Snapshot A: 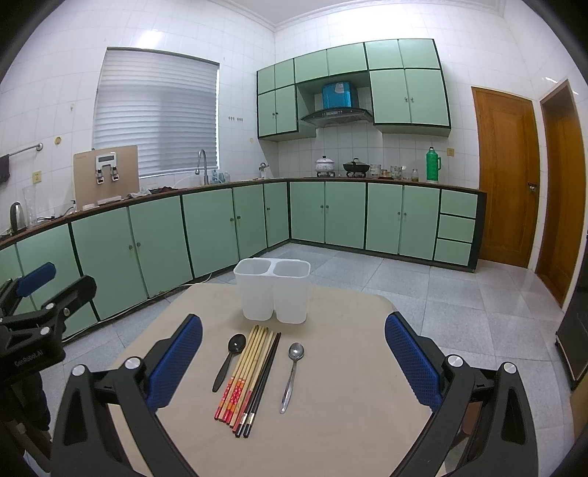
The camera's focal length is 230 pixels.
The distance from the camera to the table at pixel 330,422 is 0.24 meters.
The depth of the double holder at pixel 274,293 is 0.45 meters.
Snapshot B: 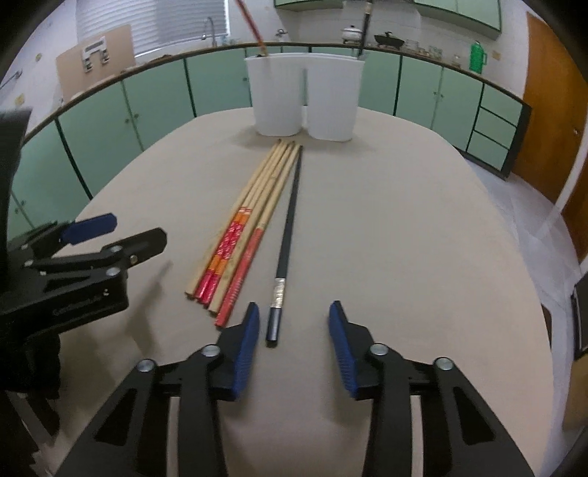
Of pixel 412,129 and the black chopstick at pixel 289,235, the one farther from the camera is pixel 412,129.
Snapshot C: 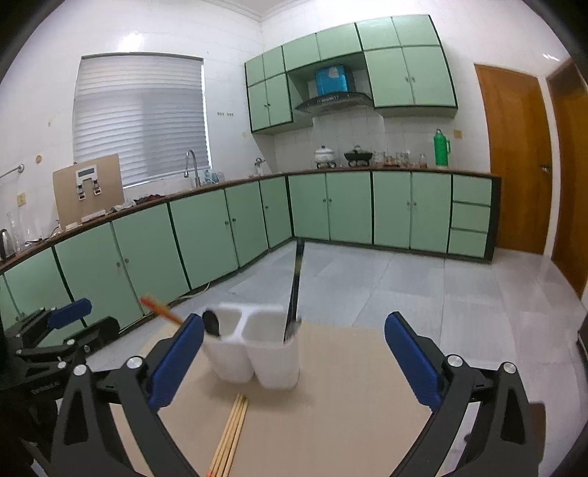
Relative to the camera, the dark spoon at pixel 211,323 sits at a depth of 0.32 meters.
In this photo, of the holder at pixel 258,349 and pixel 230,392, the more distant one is pixel 230,392.
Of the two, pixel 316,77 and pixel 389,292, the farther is pixel 316,77.
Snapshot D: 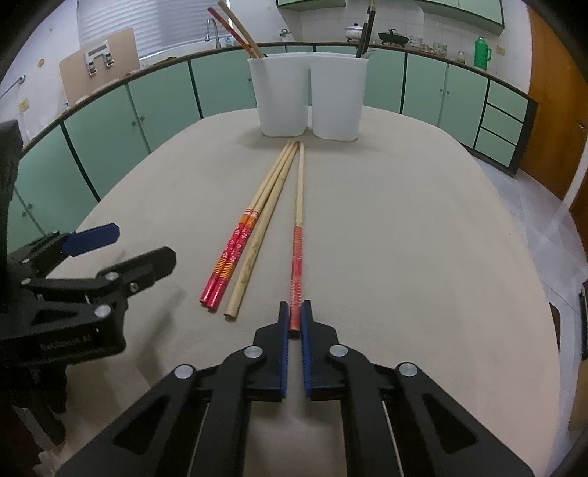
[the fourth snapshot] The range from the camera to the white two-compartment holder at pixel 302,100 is 0.25 meters.
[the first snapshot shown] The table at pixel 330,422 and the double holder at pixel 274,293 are 0.27 meters apart.
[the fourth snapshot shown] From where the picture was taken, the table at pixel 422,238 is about 0.15 meters away.
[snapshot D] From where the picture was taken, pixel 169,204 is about 0.21 meters away.
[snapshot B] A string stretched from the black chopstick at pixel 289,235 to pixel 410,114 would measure 2.09 meters.
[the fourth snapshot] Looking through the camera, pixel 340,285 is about 0.13 meters away.
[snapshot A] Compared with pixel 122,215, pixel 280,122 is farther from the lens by 1.35 meters.
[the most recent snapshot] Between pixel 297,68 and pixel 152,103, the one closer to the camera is pixel 297,68.
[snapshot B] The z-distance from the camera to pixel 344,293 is 0.13 meters.
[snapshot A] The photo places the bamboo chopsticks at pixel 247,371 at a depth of 0.33 meters.
